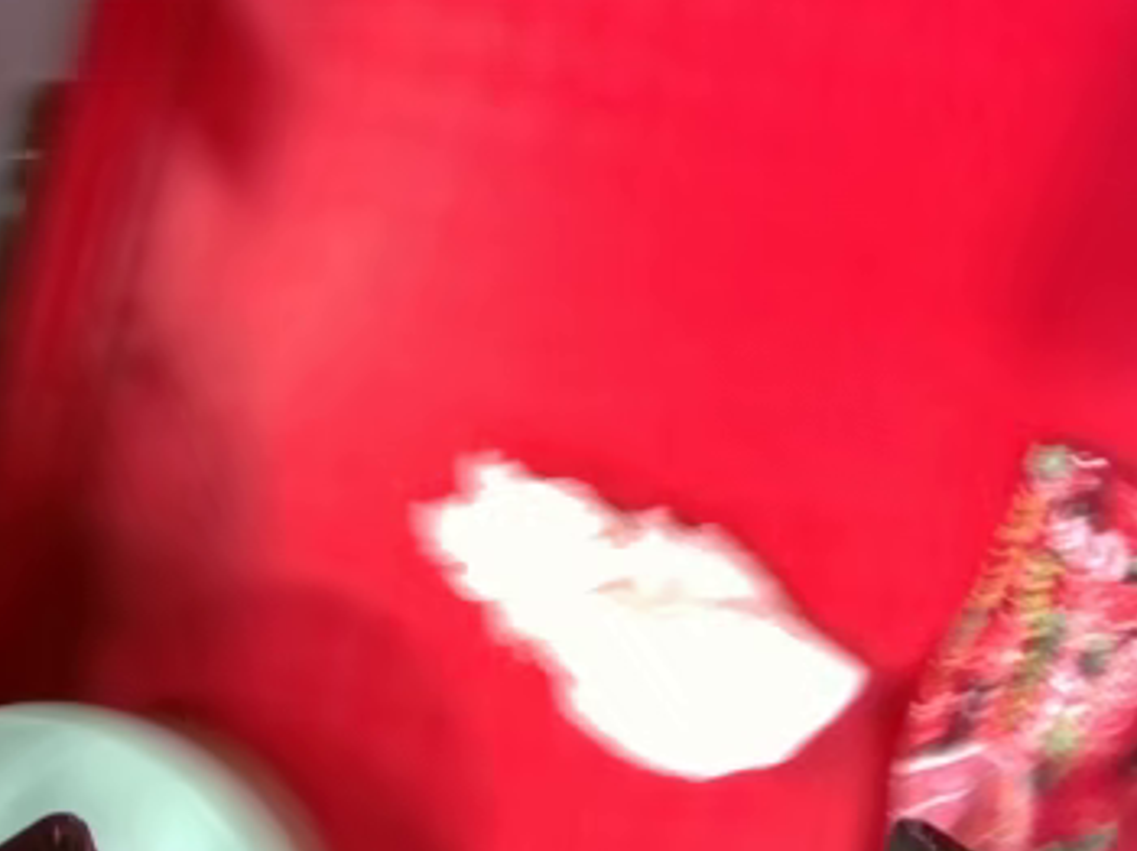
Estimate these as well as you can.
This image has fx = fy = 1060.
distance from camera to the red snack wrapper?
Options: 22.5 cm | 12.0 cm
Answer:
22.5 cm
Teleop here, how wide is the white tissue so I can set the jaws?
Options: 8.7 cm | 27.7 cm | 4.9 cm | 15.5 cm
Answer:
4.9 cm
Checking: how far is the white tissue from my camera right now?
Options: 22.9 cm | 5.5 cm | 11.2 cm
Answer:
22.9 cm
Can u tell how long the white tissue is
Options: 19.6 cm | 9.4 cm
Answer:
9.4 cm
